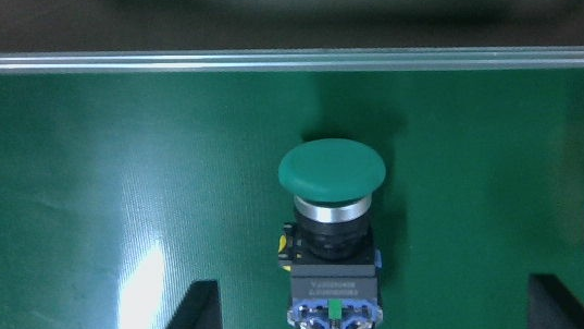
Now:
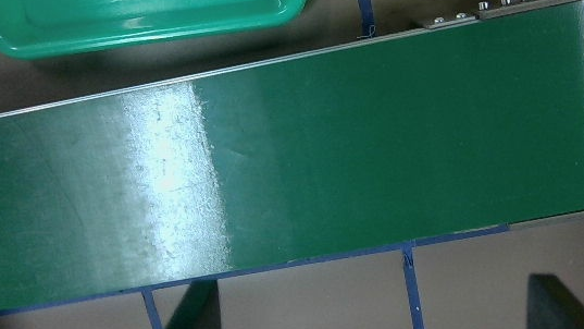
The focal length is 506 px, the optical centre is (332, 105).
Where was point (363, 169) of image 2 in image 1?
out of view
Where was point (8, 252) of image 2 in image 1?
[3, 291]
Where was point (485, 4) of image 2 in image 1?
out of view
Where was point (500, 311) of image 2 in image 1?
out of view
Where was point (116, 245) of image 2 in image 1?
hidden
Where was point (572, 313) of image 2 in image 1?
on the gripper
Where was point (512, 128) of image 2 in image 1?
out of view
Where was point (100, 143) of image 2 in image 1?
[204, 145]
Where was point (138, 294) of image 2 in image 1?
out of view
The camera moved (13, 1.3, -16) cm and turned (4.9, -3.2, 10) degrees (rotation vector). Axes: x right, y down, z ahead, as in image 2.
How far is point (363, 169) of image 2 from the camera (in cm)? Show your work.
In image 1: out of view, so can't triangulate
Depth by eye: about 35.9 cm
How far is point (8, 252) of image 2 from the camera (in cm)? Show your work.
In image 1: (3, 291)
Lens distortion: small
With the camera's turn undone = (3, 291) rotated by (-4.9, 3.2, -10) degrees = (70, 388)
Parallax in y = 388 - 252 = 136 px
Pixels from centre = 388 - 105 = 283 px
Depth = (focal length * move down - pixels from centre * move ahead) / parallax = (506 * 1.3 - 283 * (-16)) / 136 = (657.8 - (-4528)) / 136 = 5185.8 / 136 = 38.1 cm
